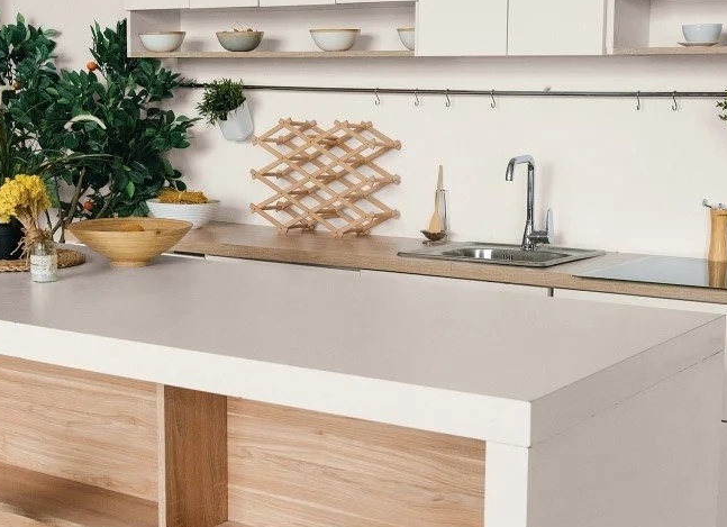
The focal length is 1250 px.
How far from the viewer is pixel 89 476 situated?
9.70 feet

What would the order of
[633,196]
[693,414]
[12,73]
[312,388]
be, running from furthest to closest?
[12,73] > [633,196] > [693,414] > [312,388]

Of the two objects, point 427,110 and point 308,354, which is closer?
point 308,354

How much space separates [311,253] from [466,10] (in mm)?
942

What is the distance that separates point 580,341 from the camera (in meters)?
2.29

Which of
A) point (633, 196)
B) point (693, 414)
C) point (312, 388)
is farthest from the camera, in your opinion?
point (633, 196)

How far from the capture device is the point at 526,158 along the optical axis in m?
4.15

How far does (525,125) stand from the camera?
4.38 meters

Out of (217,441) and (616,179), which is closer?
(217,441)

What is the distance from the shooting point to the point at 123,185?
4.95 meters

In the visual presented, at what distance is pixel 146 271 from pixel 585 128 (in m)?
1.77

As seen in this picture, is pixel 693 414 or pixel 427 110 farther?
pixel 427 110

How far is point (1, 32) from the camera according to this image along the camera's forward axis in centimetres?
530

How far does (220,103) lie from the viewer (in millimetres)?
4831

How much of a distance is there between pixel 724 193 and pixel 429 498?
1986 mm

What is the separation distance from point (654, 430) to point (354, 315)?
639 millimetres

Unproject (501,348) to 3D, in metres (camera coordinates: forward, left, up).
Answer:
(2.22, -0.24, -0.15)

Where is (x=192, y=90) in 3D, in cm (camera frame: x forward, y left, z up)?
(510, 70, 71)

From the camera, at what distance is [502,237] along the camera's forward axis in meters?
4.47

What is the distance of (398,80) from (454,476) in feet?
8.07

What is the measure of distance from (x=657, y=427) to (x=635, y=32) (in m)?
2.05

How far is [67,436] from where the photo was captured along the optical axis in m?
2.98

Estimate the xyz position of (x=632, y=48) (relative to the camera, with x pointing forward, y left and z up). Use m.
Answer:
(3.94, -0.83, 0.66)
